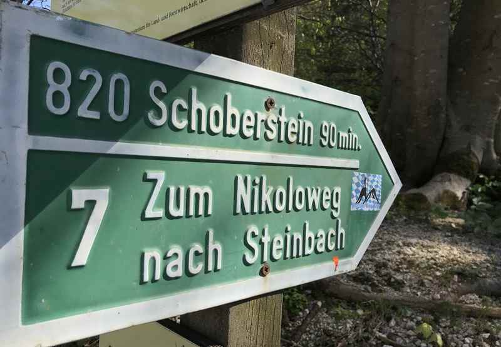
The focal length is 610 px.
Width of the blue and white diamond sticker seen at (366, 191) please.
Probably around 4.5 centimeters.
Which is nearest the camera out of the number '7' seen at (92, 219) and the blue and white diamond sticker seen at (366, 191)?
The number '7'.
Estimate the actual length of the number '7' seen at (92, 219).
Probably 6.0 centimeters.
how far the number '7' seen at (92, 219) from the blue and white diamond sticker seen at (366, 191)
Best guess: 37.0 centimeters.
